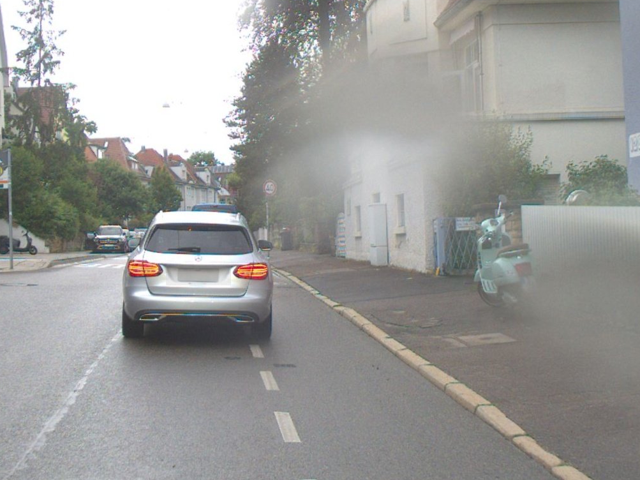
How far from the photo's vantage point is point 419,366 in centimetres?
1023

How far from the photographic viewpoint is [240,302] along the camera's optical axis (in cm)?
1120

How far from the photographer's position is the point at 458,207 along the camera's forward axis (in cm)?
2025

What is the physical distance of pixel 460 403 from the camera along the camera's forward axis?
27.1 feet

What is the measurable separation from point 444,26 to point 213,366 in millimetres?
15824

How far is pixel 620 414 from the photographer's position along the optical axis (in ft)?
24.1

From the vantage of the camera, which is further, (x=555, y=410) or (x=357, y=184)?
(x=357, y=184)

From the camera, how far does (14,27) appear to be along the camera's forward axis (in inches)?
2536

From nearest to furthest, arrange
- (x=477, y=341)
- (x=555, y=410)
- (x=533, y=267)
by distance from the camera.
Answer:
(x=555, y=410) < (x=477, y=341) < (x=533, y=267)

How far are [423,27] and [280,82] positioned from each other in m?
9.03

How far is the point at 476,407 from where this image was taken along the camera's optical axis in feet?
26.6

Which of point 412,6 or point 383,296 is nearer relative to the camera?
point 383,296

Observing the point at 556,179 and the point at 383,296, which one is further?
the point at 556,179

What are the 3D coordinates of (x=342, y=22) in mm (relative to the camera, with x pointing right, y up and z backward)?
(745, 6661, -32879)

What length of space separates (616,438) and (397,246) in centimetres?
1714

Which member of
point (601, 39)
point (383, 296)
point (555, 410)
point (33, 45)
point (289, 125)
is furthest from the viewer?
point (33, 45)

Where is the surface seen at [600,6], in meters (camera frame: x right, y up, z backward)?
(5.93, 4.73, -21.93)

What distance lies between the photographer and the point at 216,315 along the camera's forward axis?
1108cm

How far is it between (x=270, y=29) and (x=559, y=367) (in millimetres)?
25474

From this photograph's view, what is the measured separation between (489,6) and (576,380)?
1452 centimetres

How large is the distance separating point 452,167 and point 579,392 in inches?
493

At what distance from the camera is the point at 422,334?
12337 millimetres

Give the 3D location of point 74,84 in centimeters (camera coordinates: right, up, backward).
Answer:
(-1597, 965, -6619)
